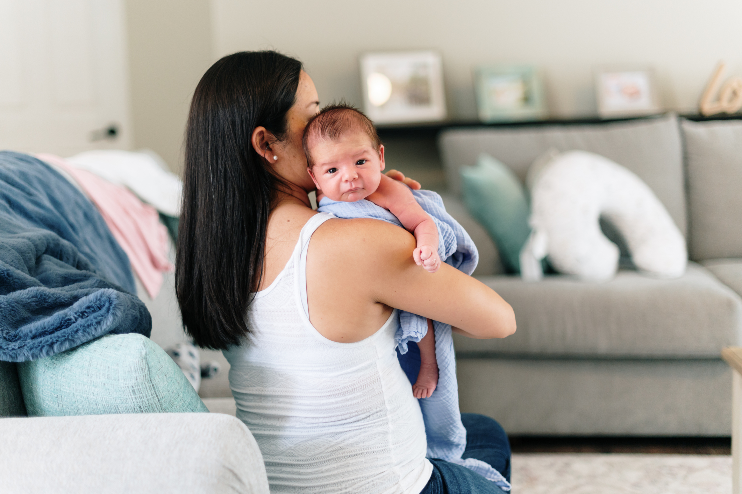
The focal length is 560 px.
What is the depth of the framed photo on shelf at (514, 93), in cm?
295.5
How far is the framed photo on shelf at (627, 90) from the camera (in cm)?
290.0
